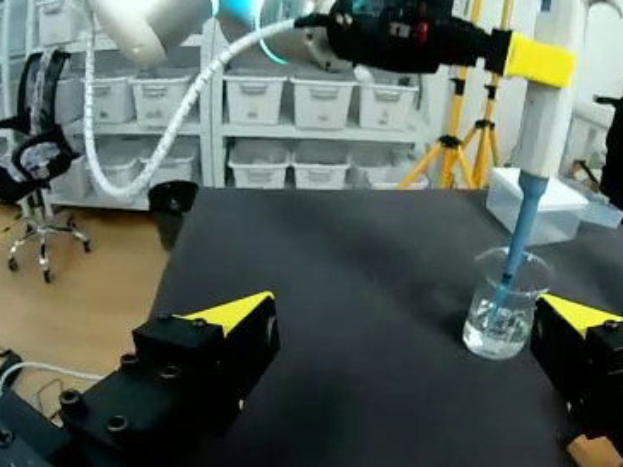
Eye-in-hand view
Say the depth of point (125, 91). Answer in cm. 148.5 cm
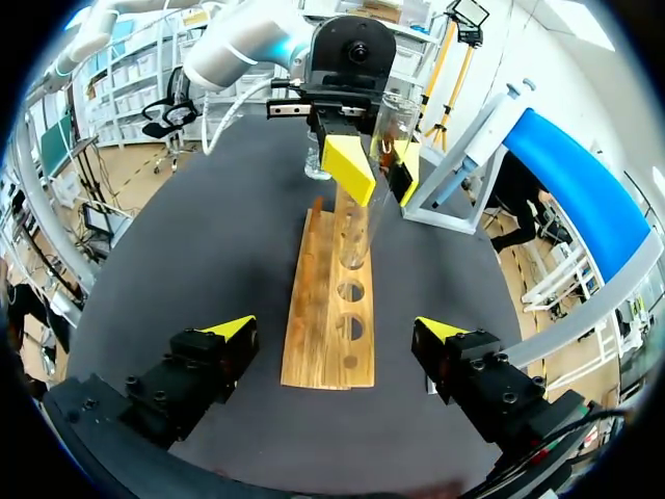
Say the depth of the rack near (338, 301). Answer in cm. 16.0 cm
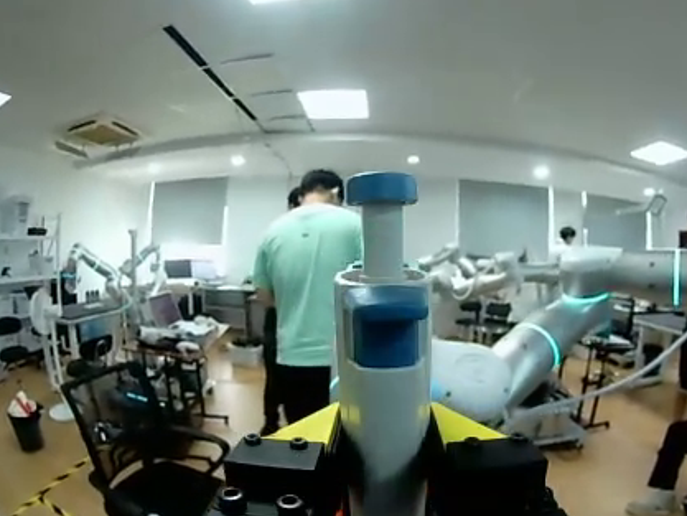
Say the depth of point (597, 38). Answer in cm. 139.4 cm
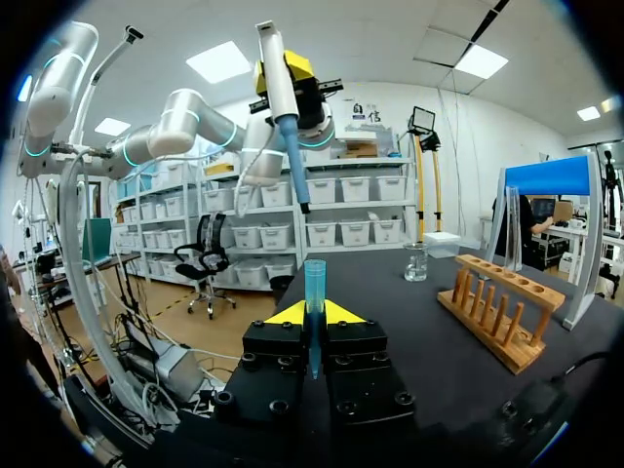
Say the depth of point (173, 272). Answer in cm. 225.7 cm
